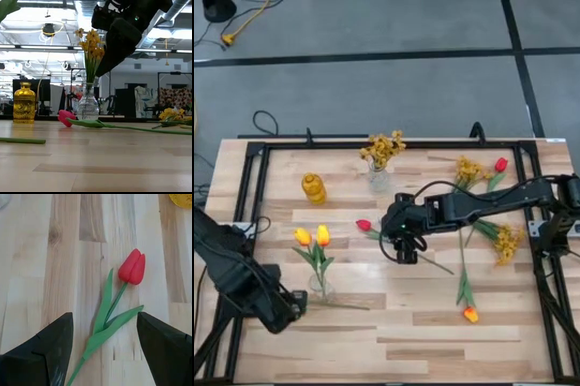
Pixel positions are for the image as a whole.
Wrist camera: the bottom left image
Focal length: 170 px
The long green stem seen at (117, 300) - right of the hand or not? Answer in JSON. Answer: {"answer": true}
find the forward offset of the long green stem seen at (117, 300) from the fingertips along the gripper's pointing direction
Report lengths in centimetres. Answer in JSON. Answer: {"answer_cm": 11.7}
